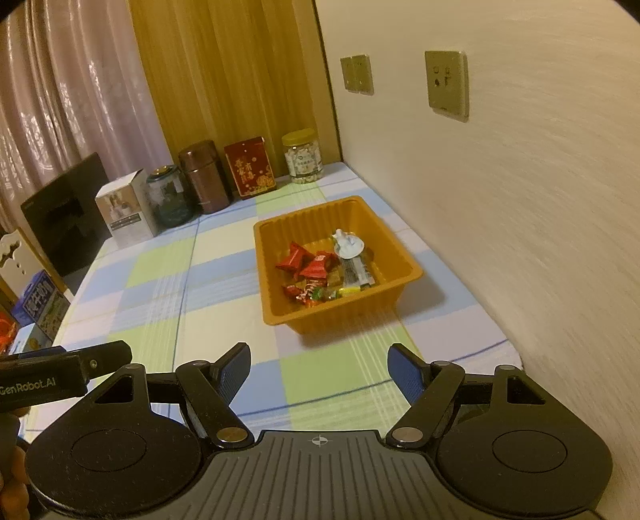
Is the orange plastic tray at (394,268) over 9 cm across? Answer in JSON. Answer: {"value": true}
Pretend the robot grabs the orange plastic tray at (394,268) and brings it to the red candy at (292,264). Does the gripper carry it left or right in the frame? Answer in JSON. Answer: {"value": "left"}
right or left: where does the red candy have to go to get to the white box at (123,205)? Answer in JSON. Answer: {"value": "left"}
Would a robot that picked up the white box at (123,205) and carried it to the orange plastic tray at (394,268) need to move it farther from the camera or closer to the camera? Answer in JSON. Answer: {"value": "closer"}
